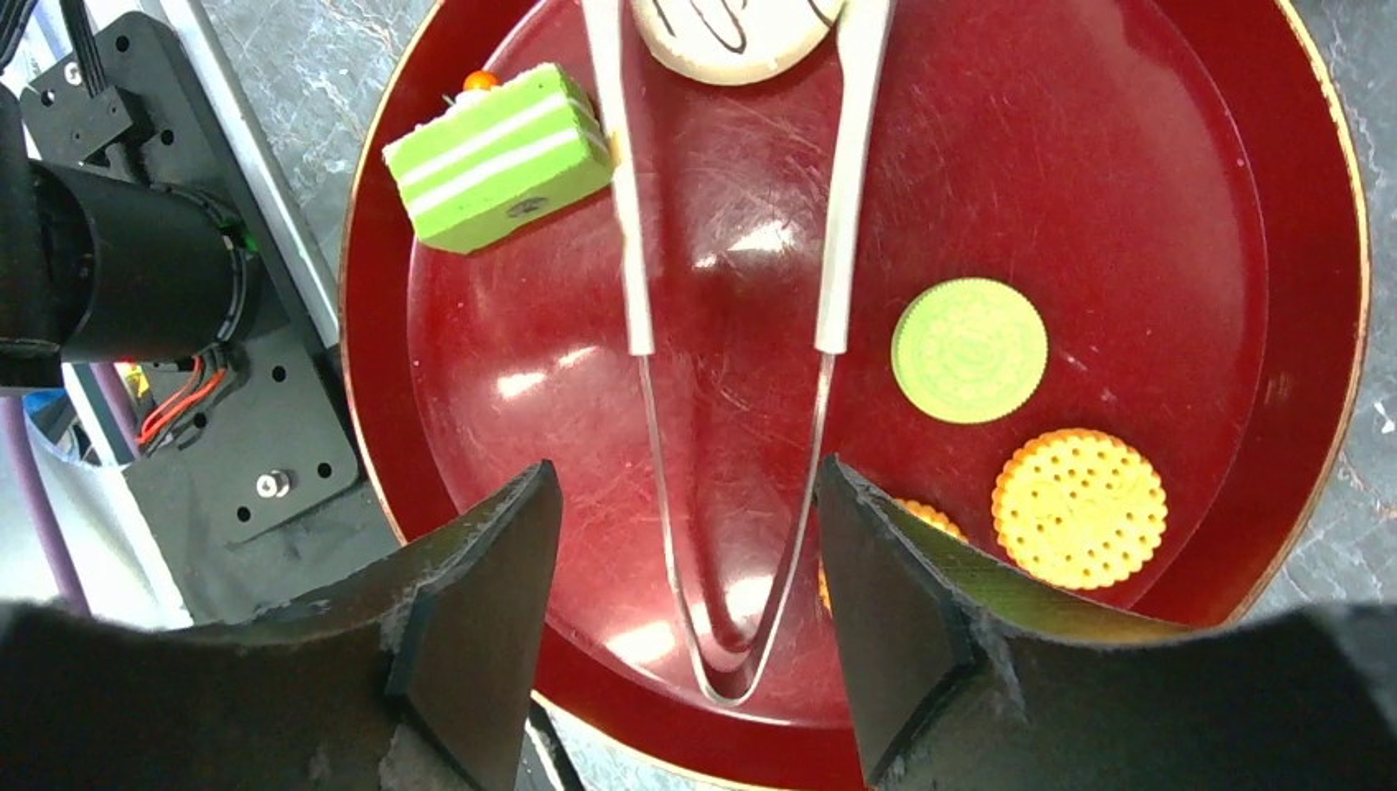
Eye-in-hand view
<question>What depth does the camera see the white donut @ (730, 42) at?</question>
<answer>21.2 centimeters.</answer>
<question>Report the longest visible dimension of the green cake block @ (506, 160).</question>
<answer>6.7 centimeters.</answer>
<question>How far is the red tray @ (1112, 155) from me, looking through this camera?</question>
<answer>21.4 centimeters.</answer>
